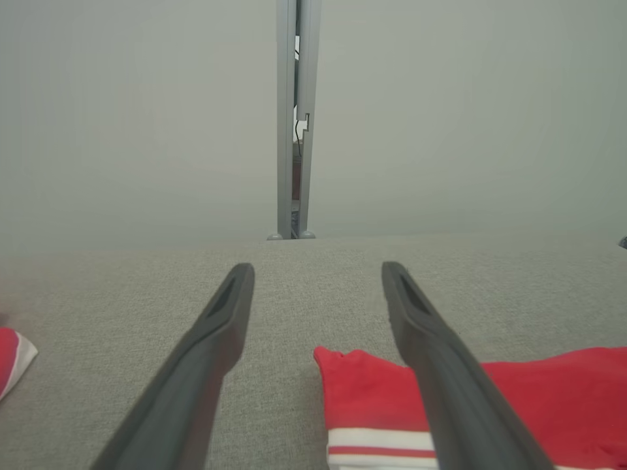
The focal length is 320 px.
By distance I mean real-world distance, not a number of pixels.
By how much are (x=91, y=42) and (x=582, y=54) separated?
93.5 cm

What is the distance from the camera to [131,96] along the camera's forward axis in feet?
1.833

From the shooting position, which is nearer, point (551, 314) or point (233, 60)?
point (551, 314)

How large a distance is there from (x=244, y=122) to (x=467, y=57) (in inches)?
17.76

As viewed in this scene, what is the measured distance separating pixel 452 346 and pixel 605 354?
27.0cm

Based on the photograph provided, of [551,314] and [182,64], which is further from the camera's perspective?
[182,64]

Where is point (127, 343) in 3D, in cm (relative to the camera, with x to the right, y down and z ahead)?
(-14.3, 8.3, 24.4)

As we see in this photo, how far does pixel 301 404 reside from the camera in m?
0.204

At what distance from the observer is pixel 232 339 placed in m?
0.079

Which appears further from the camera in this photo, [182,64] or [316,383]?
[182,64]

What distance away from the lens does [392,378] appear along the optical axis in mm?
187

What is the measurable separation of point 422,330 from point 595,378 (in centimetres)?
21.8

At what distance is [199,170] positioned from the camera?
24.85 inches

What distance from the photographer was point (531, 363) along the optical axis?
0.216 m

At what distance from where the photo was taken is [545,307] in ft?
1.025

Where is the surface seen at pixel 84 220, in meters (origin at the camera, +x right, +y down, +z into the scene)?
(-0.452, -0.029, 0.636)

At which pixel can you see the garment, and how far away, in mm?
[591, 391], 192 mm

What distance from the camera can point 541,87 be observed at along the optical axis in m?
0.667
